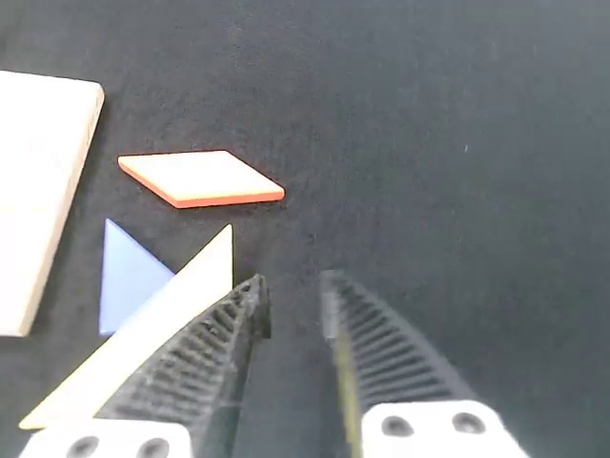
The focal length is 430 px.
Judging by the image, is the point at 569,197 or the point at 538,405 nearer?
the point at 538,405

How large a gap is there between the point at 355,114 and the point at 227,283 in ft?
0.39

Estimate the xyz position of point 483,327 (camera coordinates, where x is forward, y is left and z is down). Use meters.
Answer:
(0.187, -0.079, 0.045)

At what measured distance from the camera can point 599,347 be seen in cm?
19.1

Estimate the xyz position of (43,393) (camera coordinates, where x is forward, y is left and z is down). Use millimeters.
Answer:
(150, 89, 59)

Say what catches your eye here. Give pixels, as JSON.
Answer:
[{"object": "yellow triangle", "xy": [144, 354]}]

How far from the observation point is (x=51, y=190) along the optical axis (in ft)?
0.59

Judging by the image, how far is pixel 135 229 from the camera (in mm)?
183

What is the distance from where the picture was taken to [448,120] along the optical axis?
238mm

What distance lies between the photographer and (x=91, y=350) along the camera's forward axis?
0.16 metres

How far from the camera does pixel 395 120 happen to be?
23.2 cm

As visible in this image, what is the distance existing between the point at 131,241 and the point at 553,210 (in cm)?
20.4

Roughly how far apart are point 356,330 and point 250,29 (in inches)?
7.94

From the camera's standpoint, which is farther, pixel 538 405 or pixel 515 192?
pixel 515 192

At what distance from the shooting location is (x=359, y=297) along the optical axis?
11.7 centimetres

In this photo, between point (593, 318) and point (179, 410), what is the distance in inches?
7.64

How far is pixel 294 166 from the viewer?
8.23 inches

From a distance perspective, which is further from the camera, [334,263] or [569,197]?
[569,197]
